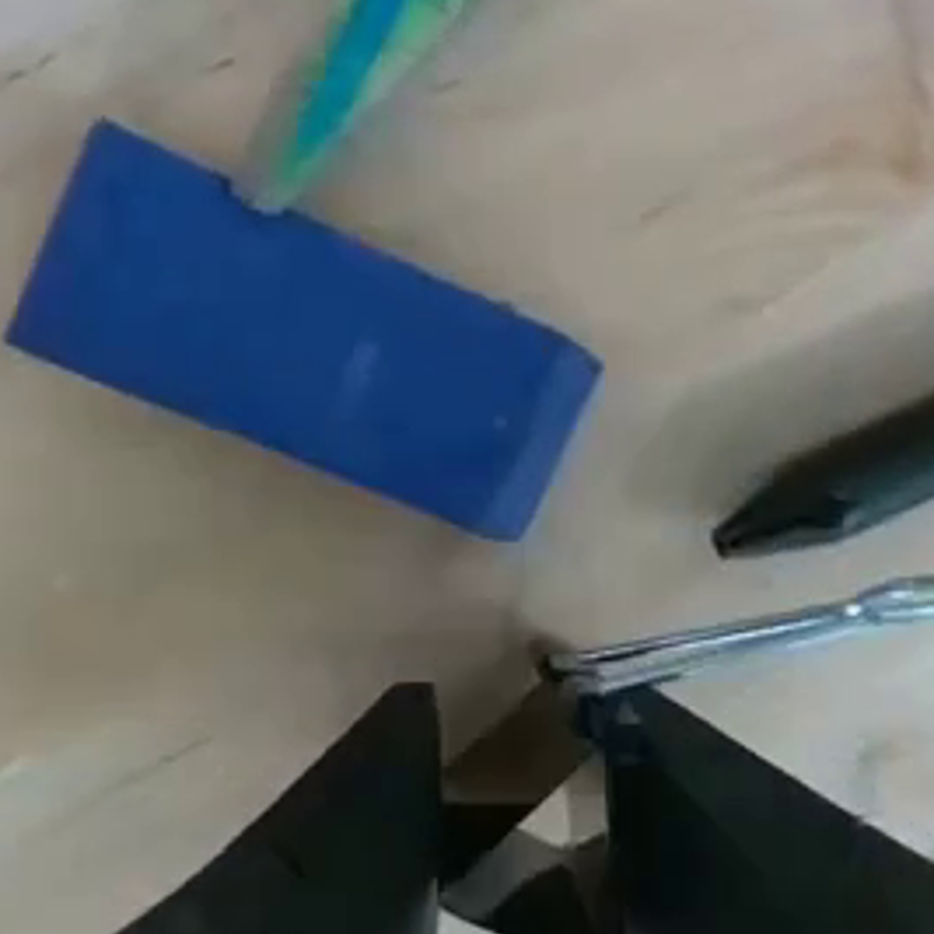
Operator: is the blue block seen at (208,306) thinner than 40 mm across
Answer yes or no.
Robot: Yes.
